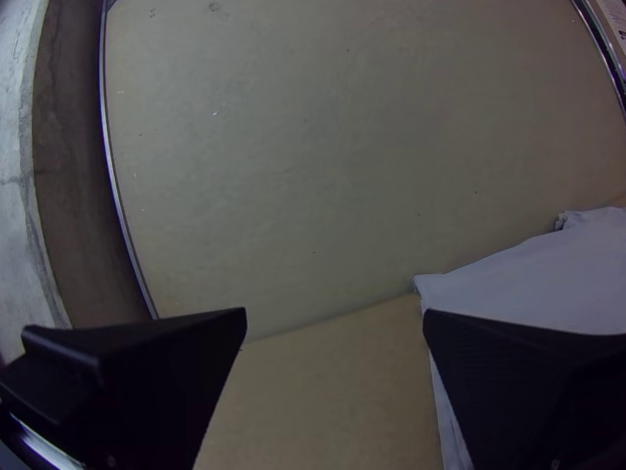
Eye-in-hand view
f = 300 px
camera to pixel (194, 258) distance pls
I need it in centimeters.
I'd say 58.3 centimeters.
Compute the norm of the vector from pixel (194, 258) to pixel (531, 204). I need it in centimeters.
Approximately 75.6 centimeters.
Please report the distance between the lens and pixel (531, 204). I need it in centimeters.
Roughly 55.9 centimeters from the viewpoint.
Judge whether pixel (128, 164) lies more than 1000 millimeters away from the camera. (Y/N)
N.
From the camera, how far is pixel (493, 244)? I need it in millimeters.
Estimated at 570 millimeters.
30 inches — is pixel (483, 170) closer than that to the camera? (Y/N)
Y.
